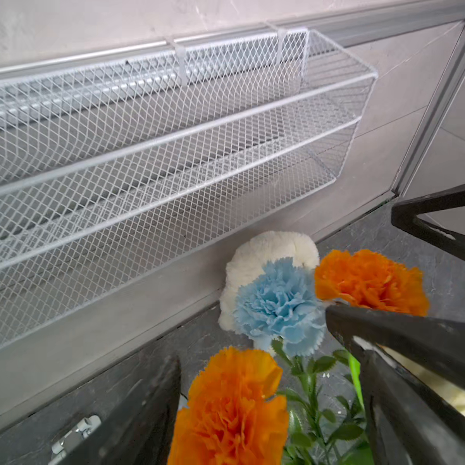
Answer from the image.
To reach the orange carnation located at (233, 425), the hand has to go left.
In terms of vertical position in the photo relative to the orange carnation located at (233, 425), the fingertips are further up.
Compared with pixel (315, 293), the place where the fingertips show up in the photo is lower.
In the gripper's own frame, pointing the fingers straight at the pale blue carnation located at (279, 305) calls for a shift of 0.006m right and 0.029m down.
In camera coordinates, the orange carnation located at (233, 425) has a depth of 0.120m.
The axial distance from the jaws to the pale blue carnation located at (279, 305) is 0.061m.
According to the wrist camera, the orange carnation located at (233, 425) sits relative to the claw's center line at 0.044m down.
